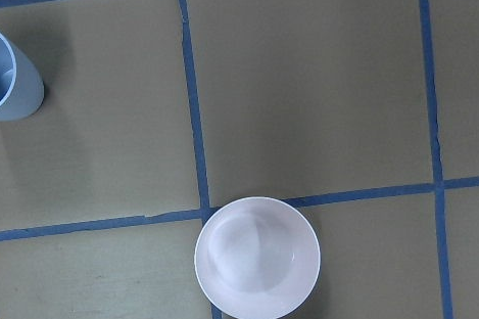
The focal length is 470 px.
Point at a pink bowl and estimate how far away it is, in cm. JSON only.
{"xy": [257, 258], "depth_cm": 49.2}
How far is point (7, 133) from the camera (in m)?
0.493
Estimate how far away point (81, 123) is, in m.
0.490
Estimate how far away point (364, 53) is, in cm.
47.9
